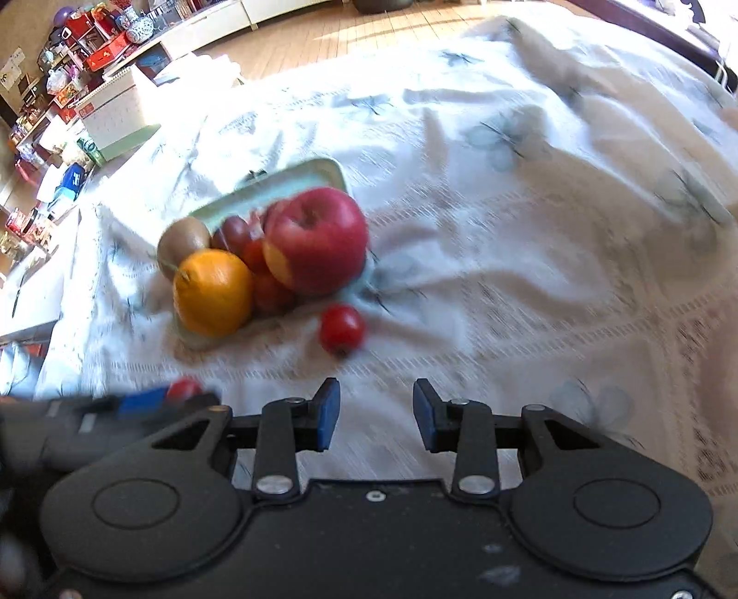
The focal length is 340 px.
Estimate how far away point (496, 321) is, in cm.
21.7
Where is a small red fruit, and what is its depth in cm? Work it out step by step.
Location: (342, 323)
Endpoints: (339, 355), (346, 304)
Apparent size = sqrt((346 - 339)^2 + (355 - 304)^2) = 51 px
Physical size: about 3.5 cm
Distance = focal length * physical size / apparent size = 340 * 3.5 / 51 = 23.3 cm
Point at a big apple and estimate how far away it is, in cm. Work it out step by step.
Location: (316, 237)
Endpoints: (265, 259), (367, 225)
Apparent size = sqrt((367 - 265)^2 + (259 - 225)^2) = 108 px
Physical size: about 7.3 cm
Distance = focal length * physical size / apparent size = 340 * 7.3 / 108 = 23.0 cm
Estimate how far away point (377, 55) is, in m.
0.46
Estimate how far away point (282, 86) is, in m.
0.47
